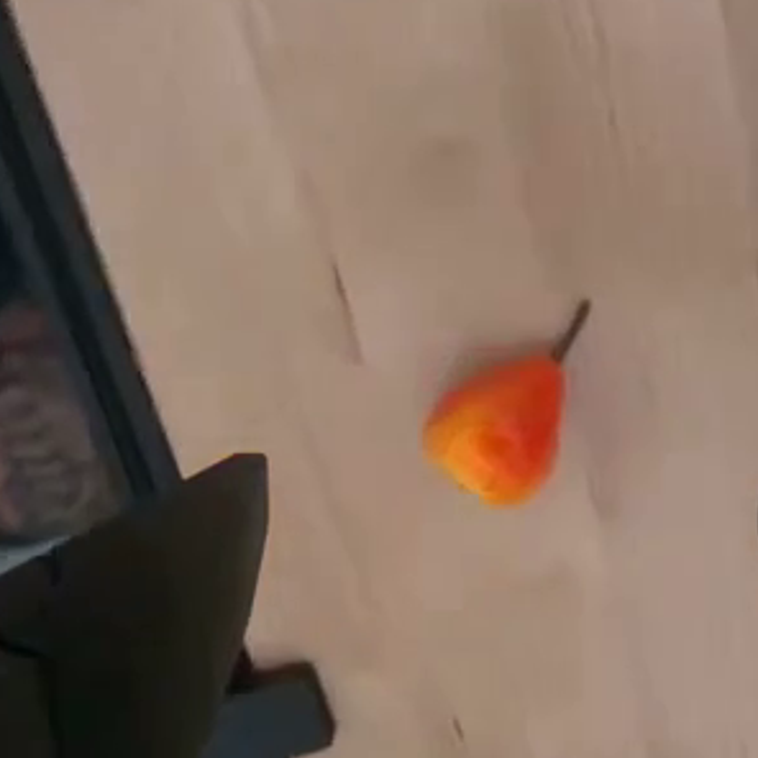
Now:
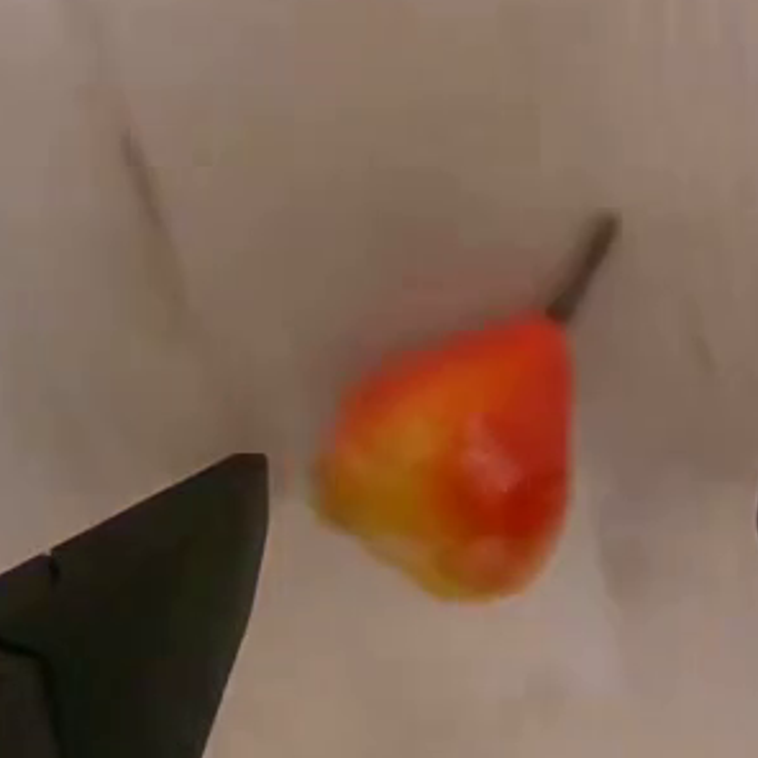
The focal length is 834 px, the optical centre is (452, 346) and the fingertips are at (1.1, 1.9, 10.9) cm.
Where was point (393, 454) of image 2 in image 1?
[461, 428]
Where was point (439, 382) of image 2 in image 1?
[488, 392]
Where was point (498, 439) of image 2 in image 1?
[516, 422]
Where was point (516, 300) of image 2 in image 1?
[533, 346]
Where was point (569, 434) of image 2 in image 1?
[561, 422]
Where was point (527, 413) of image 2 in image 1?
[537, 411]
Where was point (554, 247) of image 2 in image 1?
[554, 317]
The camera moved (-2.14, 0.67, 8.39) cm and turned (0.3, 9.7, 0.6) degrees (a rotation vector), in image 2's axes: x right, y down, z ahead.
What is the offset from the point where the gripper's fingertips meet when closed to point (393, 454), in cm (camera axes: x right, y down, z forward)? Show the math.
In image 1: (461, 428)
Lens distortion: small
Corrected for the turn = (461, 428) rotated by (-0.3, -9.7, -0.6) degrees = (320, 434)
Parallax in x = 320 − 393 = -73 px
Pixels from centre = 320 − 452 = -132 px
Depth = (focal length × move right − pixels from centre × move ahead) ÷ parallax = (834 × (-2.14) − (-132) × 8.39) ÷ (-73) = (-1784.76 − (-1107.48)) ÷ (-73) = -677.28 ÷ (-73) = 9.3 cm
Right of the camera = (x − centre x) × depth ÷ focal length = (393 − 452) × 9.3 ÷ 834 = -0.7 cm
Down from the camera = (y − centre y) × depth ÷ focal length = (454 − 346) × 9.3 ÷ 834 = 1.2 cm
From the fingertips = (right, down, depth) − fingertips = (-0.7, 1.2, 9.3) − (1.1, 1.9, 10.9) = (-1.8, -0.7, -1.6) cm
Between the fingers? maybe
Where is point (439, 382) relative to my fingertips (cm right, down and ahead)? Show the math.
In image 1: (488, 392)
Lens distortion: small
Corrected for the turn = (488, 392) rotated by (-0.3, -9.7, -0.6) degrees = (347, 397)
Parallax in x = 347 − 439 = -92 px
Pixels from centre = 347 − 452 = -105 px
Depth = (focal length × move right − pixels from centre × move ahead) ÷ parallax = (834 × (-2.14) − (-105) × 8.39) ÷ (-92) = (-1784.76 − (-880.95)) ÷ (-92) = -903.81 ÷ (-92) = 9.8 cm
Right of the camera = (x − centre x) × depth ÷ focal length = (439 − 452) × 9.8 ÷ 834 = -0.2 cm
Down from the camera = (y − centre y) × depth ÷ focal length = (382 − 346) × 9.8 ÷ 834 = 0.4 cm
From the fingertips = (right, down, depth) − fingertips = (-0.2, 0.4, 9.8) − (1.1, 1.9, 10.9) = (-1.3, -1.5, -1.1) cm
Between the fingers? maybe
